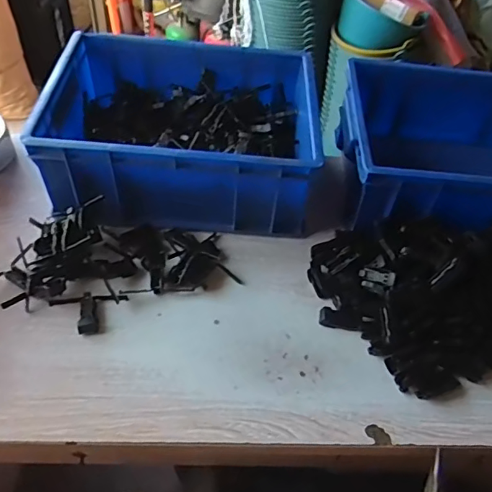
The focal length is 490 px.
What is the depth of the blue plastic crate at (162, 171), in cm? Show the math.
Endpoints: (21, 132), (323, 154)
True size ≈ 41.7 cm
Size in pixels = sqrt((323 - 21)^2 + (154 - 132)^2) = 303 px
Distance from the camera = focal length * true size / size in pixels = 490 * 41.7 / 303 = 67.4 cm
